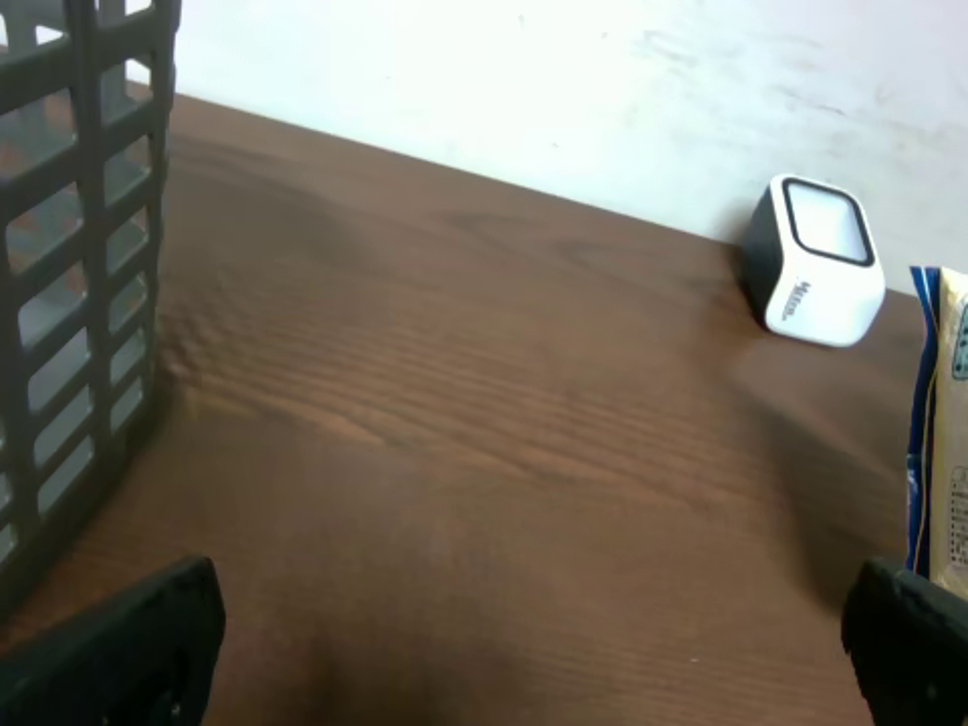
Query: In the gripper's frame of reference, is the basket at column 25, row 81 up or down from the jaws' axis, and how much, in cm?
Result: 6.6 cm up.
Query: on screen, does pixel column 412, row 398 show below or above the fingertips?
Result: Above.
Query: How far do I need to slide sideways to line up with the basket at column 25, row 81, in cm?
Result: 9.7 cm to the left.
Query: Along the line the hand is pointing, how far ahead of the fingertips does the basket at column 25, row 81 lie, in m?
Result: Approximately 0.066 m.
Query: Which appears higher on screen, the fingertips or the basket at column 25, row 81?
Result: The basket at column 25, row 81.
